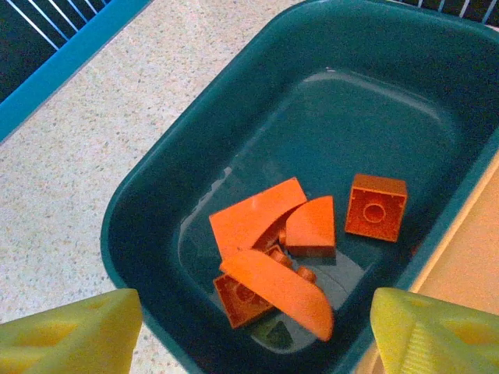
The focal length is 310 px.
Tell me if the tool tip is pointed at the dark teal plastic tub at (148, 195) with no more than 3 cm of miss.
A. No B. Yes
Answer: A. No
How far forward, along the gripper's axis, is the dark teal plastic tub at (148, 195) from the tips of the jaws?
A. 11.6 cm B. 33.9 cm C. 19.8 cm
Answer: A. 11.6 cm
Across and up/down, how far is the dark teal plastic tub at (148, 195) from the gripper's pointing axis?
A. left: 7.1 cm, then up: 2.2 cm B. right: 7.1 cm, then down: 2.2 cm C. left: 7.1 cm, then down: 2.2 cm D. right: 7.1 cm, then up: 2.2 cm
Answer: C. left: 7.1 cm, then down: 2.2 cm
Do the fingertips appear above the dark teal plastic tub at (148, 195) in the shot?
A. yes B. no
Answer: B. no
